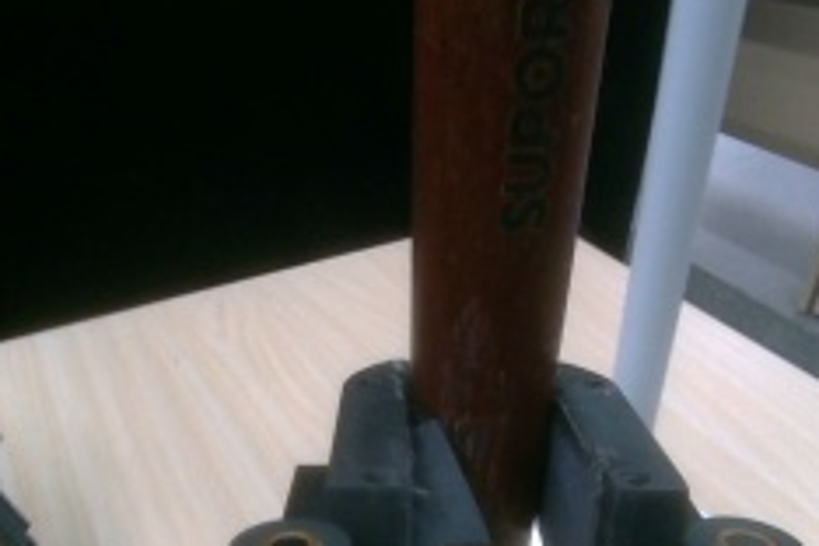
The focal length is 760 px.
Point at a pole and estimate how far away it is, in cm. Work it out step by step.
Pixel: (684, 162)
Endpoints: (641, 178), (703, 189)
Span in pixels = √((703 − 641)² + (189 − 178)²) = 63 px
Real span ≈ 2.0 cm
Depth = focal length × real span / span in pixels = 760 × 2.0 / 63 = 24.1 cm
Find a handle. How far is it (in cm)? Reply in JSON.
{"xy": [509, 215], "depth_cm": 7.7}
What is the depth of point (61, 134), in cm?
73.8
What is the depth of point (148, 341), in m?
0.600
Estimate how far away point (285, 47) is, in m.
0.823
